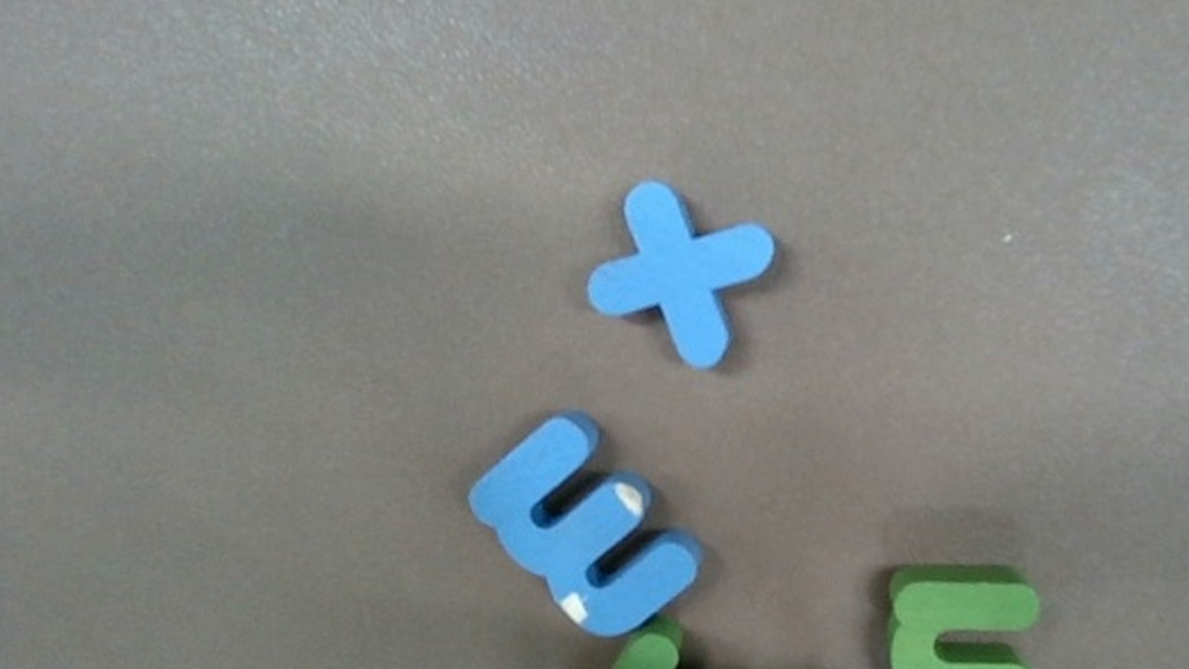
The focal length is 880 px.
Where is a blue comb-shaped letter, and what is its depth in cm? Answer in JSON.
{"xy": [584, 527], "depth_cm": 14.7}
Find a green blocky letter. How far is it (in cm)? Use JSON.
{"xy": [922, 645], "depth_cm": 14.8}
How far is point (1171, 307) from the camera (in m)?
0.142
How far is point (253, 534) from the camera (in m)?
0.159
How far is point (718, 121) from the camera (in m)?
0.140
